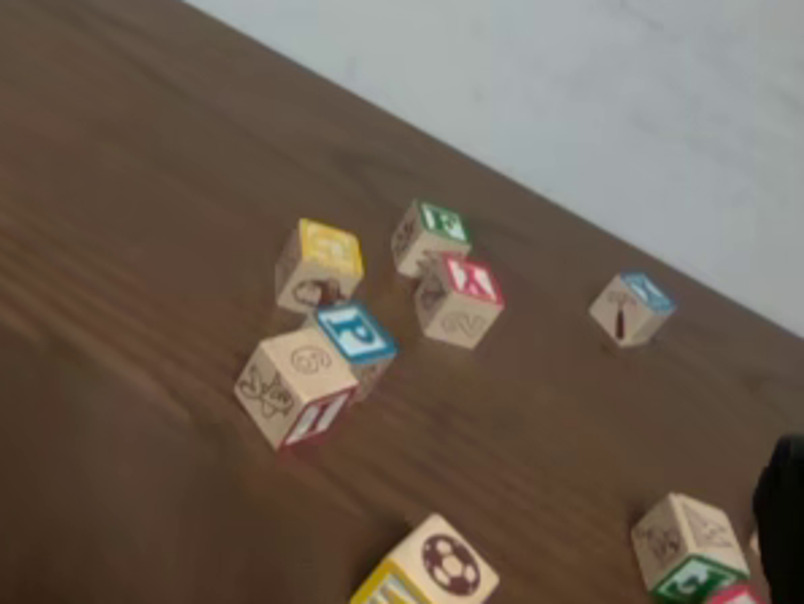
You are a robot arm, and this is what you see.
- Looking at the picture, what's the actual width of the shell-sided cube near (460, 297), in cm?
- 4.0 cm
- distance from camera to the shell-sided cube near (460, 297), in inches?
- 16.4 in
